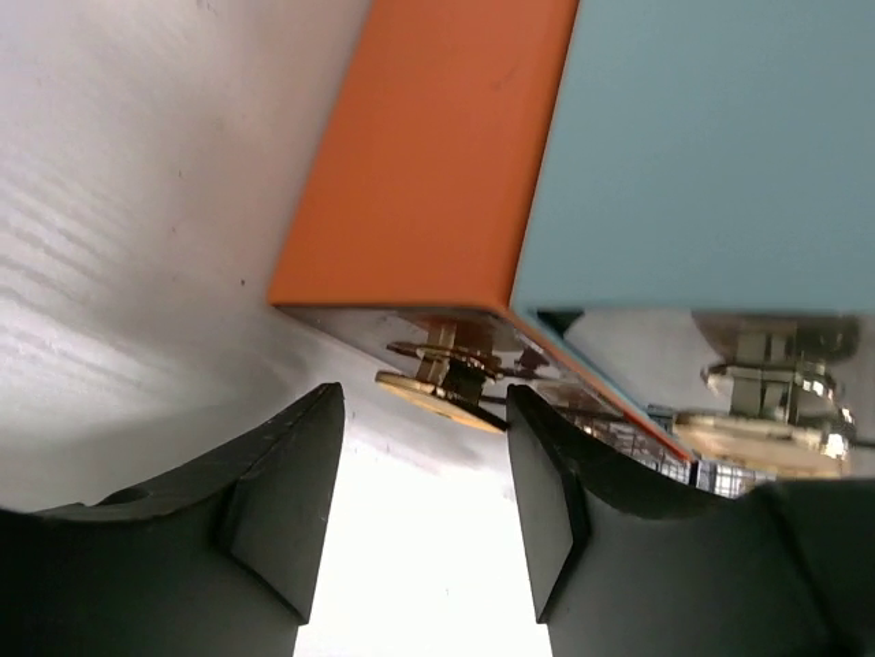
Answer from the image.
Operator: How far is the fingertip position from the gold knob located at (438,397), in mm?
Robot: ~17 millimeters.
